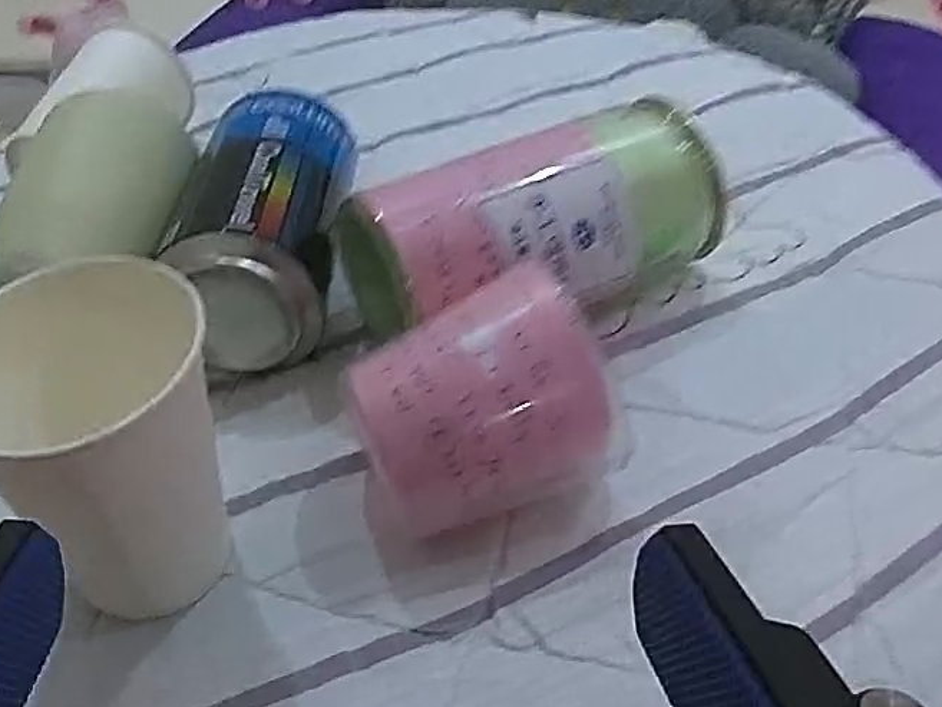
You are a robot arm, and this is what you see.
- From the camera's spot, on which side of the pink cup @ [483, 407] should I tell someone to look for the white paper cup @ [69, 382], left or right?
Options: left | right
- left
- Should a gripper that must stay clear of the white paper cup @ [69, 382] avoid moving right from the pink cup @ [483, 407], as seen by the camera?
Options: yes | no
- no
